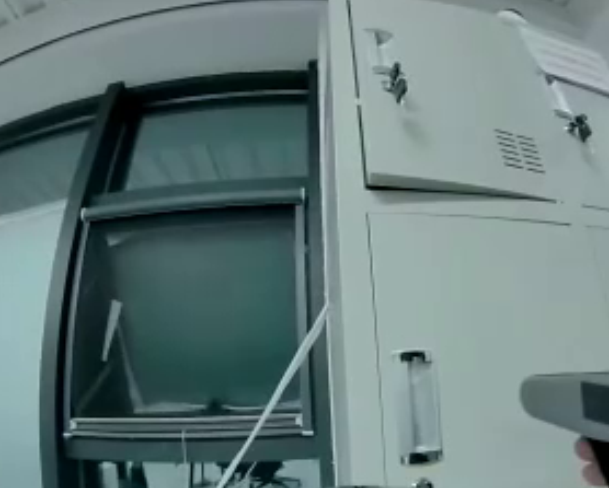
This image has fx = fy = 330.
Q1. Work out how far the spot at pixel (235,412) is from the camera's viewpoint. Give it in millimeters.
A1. 1033

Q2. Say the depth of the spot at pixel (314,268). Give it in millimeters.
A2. 1080

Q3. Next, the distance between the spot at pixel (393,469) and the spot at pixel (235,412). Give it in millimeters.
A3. 936

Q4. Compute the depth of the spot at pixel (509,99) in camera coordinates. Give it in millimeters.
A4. 430

